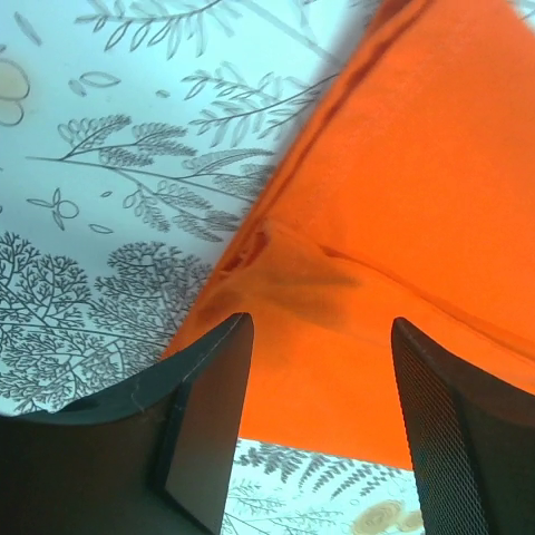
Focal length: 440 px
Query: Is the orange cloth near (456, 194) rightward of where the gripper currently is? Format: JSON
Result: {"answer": true}
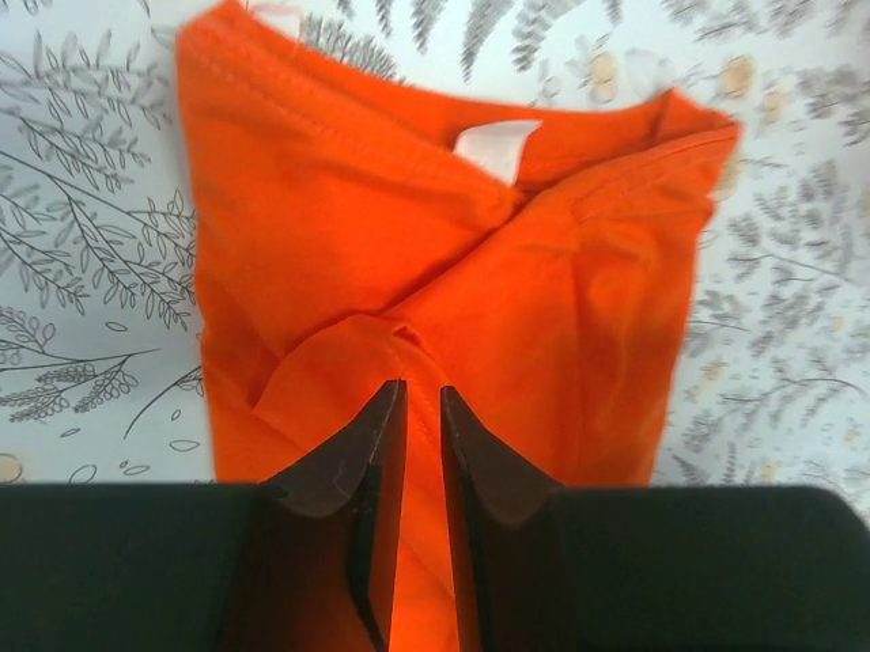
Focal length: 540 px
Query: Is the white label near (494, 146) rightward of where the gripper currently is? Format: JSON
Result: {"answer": true}
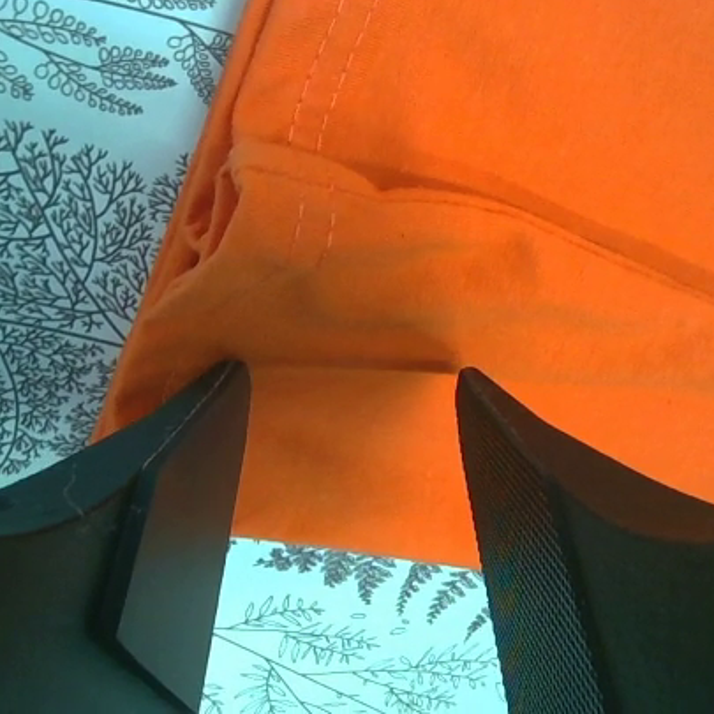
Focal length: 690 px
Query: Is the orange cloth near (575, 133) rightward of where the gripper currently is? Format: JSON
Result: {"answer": true}
